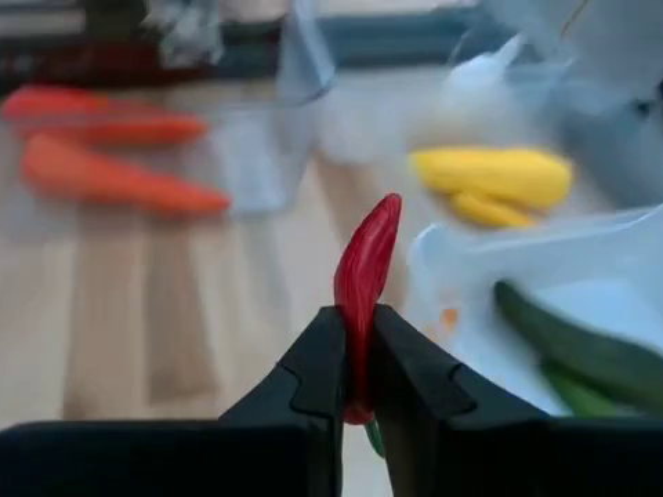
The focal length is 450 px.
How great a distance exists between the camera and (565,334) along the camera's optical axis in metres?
0.251

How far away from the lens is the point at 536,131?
1.255ft

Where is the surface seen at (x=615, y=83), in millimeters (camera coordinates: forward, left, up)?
(2197, -1352, 787)

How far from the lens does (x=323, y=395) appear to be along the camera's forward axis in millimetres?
65

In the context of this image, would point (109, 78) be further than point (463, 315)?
Yes

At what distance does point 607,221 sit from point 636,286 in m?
0.066

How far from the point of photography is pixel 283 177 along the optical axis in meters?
0.348

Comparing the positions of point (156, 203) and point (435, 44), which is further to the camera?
point (435, 44)

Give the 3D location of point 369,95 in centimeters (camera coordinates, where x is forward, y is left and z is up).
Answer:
(42.1, -3.5, 14.2)

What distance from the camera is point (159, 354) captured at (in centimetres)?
25.4

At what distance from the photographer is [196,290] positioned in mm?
281

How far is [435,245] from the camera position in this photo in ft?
0.756

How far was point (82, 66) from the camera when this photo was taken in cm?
37.4

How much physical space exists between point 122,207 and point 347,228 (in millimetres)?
161

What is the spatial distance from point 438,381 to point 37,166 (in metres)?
0.318

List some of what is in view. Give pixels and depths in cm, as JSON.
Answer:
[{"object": "green cucumbers", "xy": [583, 352], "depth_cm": 24.5}, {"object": "small red chili", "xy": [362, 282], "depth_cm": 10.2}]

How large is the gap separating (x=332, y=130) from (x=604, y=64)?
2493mm

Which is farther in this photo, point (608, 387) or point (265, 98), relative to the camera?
point (265, 98)
